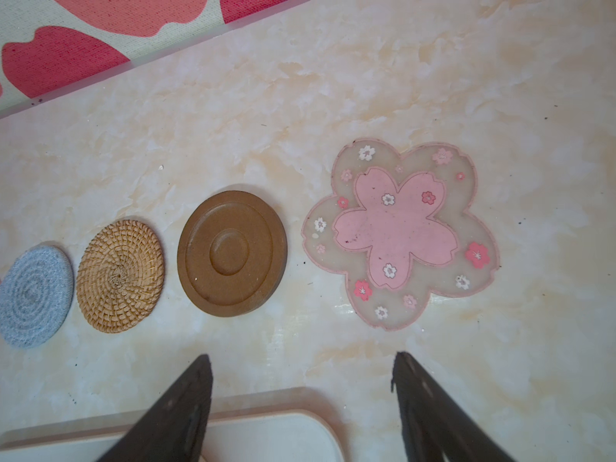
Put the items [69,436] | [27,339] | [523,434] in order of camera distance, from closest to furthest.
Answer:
1. [523,434]
2. [69,436]
3. [27,339]

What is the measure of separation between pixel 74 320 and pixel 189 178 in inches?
7.42

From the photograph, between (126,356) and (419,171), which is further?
(126,356)

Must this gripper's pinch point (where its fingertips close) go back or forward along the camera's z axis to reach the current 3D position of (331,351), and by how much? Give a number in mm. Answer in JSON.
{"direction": "forward", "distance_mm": 118}

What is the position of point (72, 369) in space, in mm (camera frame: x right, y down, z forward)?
(-241, 132, 259)

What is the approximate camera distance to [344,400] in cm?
20.6

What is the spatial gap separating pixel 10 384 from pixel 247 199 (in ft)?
1.050

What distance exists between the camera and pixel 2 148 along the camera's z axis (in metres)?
0.349

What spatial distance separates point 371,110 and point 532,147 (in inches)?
5.25

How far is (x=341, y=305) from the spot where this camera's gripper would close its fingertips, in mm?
128

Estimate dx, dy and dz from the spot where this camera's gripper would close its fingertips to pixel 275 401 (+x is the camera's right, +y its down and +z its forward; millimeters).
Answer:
(-24, 83, 119)

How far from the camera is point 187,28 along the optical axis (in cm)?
33.6

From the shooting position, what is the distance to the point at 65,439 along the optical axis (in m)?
0.246

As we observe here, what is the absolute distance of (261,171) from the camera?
0.853ft

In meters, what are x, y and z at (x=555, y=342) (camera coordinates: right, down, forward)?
(0.172, 0.072, 0.187)

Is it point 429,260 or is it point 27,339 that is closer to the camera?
point 429,260

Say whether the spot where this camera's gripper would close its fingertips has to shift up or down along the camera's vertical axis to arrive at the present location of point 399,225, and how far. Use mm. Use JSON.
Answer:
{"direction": "up", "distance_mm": 53}

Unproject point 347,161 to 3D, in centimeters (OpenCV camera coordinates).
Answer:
(3.7, -6.2, 24.4)

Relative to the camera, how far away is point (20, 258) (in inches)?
11.66

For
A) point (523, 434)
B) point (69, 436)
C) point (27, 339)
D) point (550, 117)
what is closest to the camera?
point (523, 434)

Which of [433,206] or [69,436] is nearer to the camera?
[433,206]

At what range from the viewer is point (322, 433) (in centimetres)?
20.2

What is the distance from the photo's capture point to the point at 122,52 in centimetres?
34.1

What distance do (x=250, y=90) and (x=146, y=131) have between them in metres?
0.136

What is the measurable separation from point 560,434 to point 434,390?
0.588ft

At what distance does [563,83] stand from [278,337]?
31.1cm

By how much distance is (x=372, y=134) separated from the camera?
24.4 centimetres
